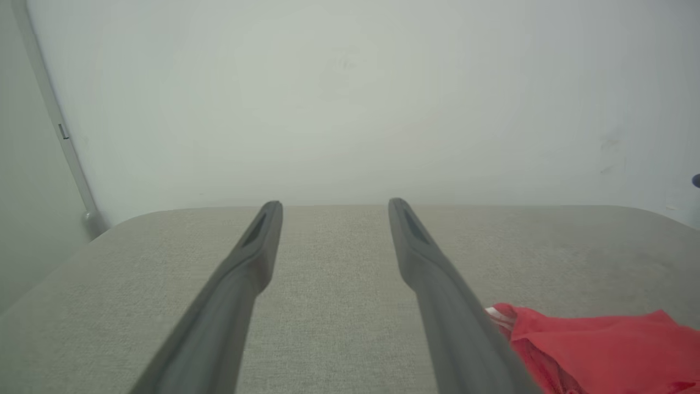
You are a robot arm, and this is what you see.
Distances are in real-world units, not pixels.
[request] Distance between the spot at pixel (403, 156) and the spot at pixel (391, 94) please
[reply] 15.4 cm.
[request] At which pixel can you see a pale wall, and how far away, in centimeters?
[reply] (349, 98), 61.5 cm
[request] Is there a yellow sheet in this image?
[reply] No.
